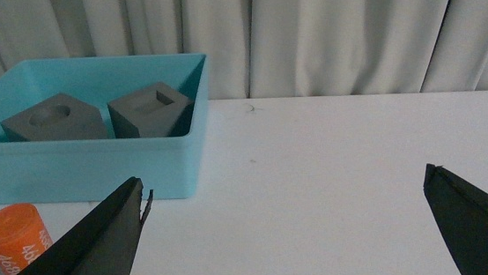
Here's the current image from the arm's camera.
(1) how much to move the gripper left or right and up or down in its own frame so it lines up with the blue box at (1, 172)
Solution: Move the gripper 28.9 cm left and 20.5 cm down.
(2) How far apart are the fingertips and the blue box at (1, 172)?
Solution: Looks like 42.4 cm.
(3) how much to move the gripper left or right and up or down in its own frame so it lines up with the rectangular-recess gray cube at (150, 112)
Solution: Move 13.3 cm left and 18.1 cm down.
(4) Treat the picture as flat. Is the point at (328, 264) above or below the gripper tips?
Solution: The point at (328, 264) appears below the gripper tips in the picture.
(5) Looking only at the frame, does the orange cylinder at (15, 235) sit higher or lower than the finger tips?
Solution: The orange cylinder at (15, 235) is lower in the frame.
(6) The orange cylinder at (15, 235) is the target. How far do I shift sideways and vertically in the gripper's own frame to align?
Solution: Shift 20.8 cm left and 18.6 cm down.
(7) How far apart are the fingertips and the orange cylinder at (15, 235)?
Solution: Looks like 30.7 cm.
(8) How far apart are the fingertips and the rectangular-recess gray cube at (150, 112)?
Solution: Looks like 39.7 cm.
